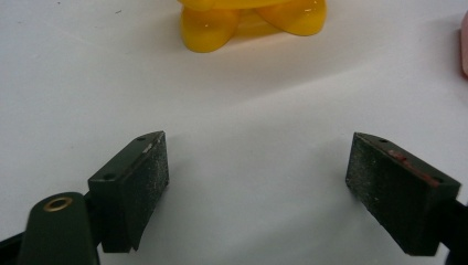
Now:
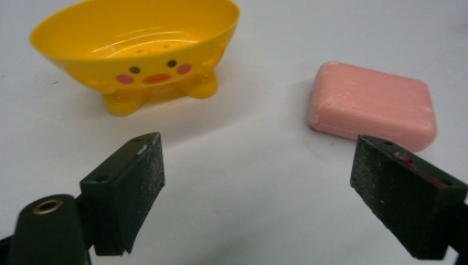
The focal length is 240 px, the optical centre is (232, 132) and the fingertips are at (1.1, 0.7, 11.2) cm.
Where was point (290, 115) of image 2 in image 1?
[429, 61]
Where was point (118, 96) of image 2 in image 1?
[204, 24]
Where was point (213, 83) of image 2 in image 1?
[321, 16]
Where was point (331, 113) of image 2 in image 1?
out of view
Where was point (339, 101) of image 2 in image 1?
out of view
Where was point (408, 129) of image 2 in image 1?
out of view
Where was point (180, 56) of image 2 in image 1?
out of view
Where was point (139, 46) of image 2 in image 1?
out of view
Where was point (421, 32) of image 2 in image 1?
out of view
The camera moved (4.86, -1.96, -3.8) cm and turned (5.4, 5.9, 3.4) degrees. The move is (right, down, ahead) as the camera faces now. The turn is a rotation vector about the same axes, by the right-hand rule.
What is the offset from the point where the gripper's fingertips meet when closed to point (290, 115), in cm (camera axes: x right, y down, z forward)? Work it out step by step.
Match in image 1: (429, 61)
Lens distortion: small
Corrected for the turn = (429, 61) rotated by (-5.4, -5.9, -3.4) degrees = (383, 79)
Shift in x = 383 - 290 = 93 px
Pixels from centre = 383 - 232 = 151 px
Depth = (focal length * move right - pixels from centre * move ahead) / shift = (240 * 4.86 - 151 * (-3.8)) / 93 = (1166.4 - (-573.8)) / 93 = 1740.2 / 93 = 18.7 cm
Right of the camera = (x - centre x) * depth / focal length = (290 - 232) * 18.7 / 240 = 4.5 cm
Down from the camera = (y - centre y) * depth / focal length = (115 - 132) * 18.7 / 240 = -1.3 cm
From the fingertips = (right, down, depth) - fingertips = (4.5, -1.3, 18.7) - (1.1, 0.7, 11.2) = (3.4, -2.0, 7.5) cm
Between the fingers? no
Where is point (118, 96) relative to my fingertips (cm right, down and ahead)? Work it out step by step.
Match in image 1: (204, 24)
Lens distortion: small
Corrected for the turn = (204, 24) rotated by (-5.4, -5.9, -3.4) degrees = (174, 51)
Shift in x = 174 - 118 = 56 px
Pixels from centre = 174 - 232 = -58 px
Depth = (focal length * move right - pixels from centre * move ahead) / shift = (240 * 4.86 - (-58) * (-3.8)) / 56 = (1166.4 - 220.4) / 56 = 946 / 56 = 16.9 cm
Right of the camera = (x - centre x) * depth / focal length = (118 - 232) * 16.9 / 240 = -8.0 cm
Down from the camera = (y - centre y) * depth / focal length = (96 - 132) * 16.9 / 240 = -2.5 cm
From the fingertips = (right, down, depth) - fingertips = (-8.0, -2.5, 16.9) - (1.1, 0.7, 11.2) = (-9.1, -3.2, 5.7) cm
Between the fingers? no
